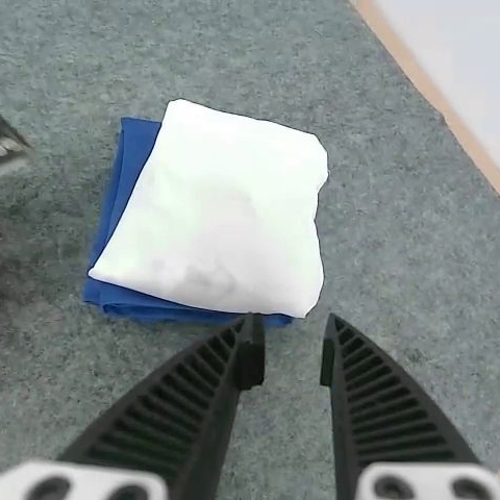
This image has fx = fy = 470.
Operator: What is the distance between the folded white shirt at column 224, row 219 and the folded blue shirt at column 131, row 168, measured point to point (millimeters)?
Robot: About 72 mm.
